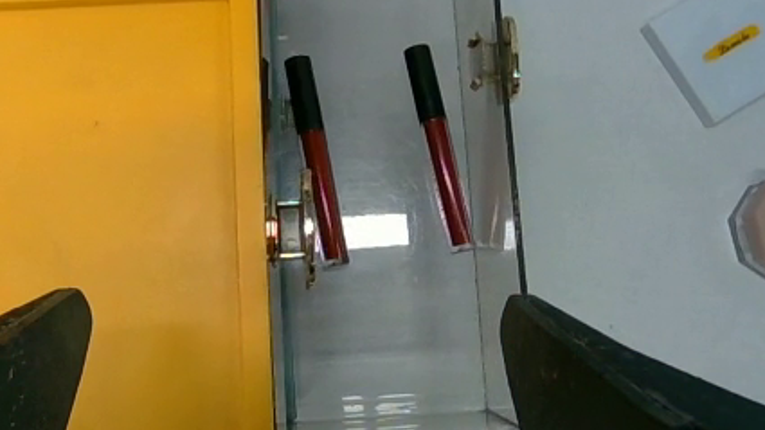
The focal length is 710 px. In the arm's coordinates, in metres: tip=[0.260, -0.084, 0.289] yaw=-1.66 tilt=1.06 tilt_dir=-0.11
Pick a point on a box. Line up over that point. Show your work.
Box: pixel (6, 197)
Going straight down, the gripper lands at: (298, 333)
Gap right in the image ≈ -0.083 m
Gap up in the image ≈ 0.033 m
Image right, in the arm's axes = (cos(yaw), sin(yaw)) = (cos(-1.66), sin(-1.66)) = (-0.089, -0.996)
Image up, in the arm's axes = (-sin(yaw), cos(yaw)) = (0.996, -0.089)
Move = gap right × image right + gap up × image up = -0.083 × (-0.089, -0.996) + 0.033 × (0.996, -0.089) = (0.040, 0.080) m
Goal = tip + move = (0.260, -0.084) + (0.040, 0.080) = (0.300, -0.004) m
Distance to move = √(0.040² + 0.080²) = 0.089 m
Lined up to begin with (within 0.02 m)? 0.089 ≥ 0.02, so no
